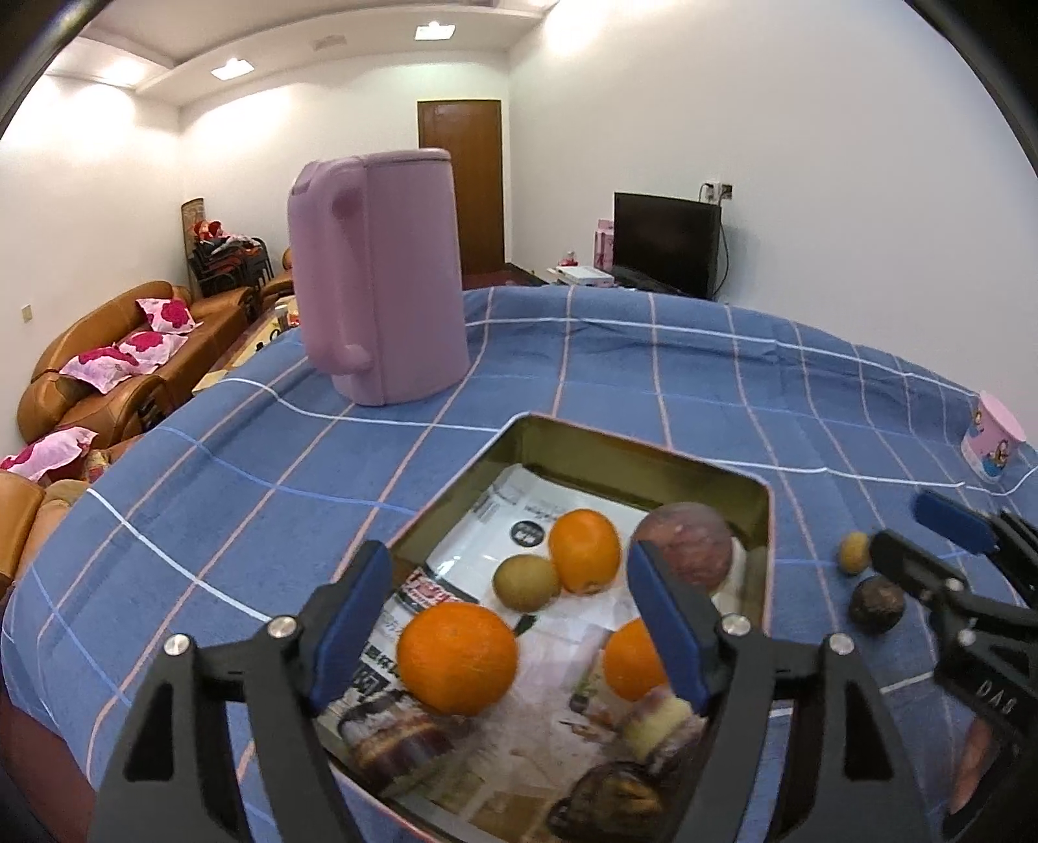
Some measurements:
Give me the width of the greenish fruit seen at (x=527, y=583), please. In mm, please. about 30 mm
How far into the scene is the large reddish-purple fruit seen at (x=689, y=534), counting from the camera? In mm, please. about 151 mm
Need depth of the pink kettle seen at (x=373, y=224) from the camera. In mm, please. about 249 mm
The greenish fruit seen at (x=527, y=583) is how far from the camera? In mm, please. about 164 mm
